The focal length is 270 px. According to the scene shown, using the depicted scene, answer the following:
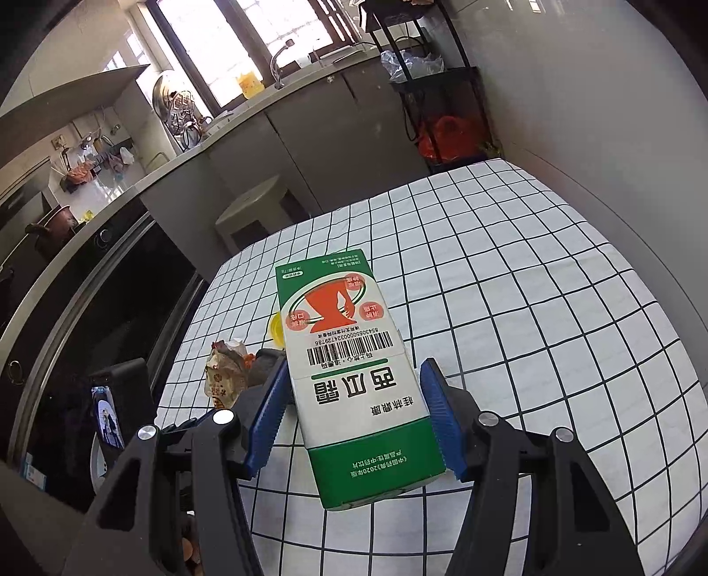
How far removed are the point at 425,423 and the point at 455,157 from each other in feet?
2.613

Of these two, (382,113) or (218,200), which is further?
(218,200)

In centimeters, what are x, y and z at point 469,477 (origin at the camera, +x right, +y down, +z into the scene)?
(3.2, 5.0, 6.1)

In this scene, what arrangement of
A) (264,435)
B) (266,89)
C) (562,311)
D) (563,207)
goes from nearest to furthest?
(264,435) < (562,311) < (563,207) < (266,89)

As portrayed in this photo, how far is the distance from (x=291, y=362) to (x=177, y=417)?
13.58 inches

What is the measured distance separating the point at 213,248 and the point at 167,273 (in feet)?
0.878

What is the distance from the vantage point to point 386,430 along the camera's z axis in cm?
9.2

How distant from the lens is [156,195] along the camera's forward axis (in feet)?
2.329

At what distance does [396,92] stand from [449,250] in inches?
35.42

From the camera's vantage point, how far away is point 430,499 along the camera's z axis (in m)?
0.148

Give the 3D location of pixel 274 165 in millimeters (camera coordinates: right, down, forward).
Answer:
(-363, -607, 1058)

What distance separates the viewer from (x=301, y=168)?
1.070m

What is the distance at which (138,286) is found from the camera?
61.2 cm

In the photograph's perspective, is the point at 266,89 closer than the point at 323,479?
No

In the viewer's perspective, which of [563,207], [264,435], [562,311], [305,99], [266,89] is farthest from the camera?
[266,89]

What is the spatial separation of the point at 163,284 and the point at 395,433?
887 millimetres

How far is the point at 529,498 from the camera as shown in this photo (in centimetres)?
11.6

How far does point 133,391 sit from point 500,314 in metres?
0.289

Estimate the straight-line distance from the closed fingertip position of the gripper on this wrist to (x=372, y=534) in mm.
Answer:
130

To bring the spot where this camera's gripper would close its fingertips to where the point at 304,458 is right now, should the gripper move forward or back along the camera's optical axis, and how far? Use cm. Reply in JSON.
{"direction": "forward", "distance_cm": 7.9}

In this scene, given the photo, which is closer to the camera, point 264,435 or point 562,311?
point 264,435

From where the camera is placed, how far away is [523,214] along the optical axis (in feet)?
0.963

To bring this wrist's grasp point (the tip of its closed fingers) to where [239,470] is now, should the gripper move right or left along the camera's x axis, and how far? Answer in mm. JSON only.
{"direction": "left", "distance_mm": 34}

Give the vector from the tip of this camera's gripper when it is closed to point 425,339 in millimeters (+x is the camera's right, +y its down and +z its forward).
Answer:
(62, -3, 114)

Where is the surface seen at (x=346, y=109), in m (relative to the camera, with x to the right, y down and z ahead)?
(-0.037, -0.761, 0.878)

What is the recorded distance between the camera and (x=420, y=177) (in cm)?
107.0

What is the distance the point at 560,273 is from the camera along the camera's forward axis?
0.707 feet
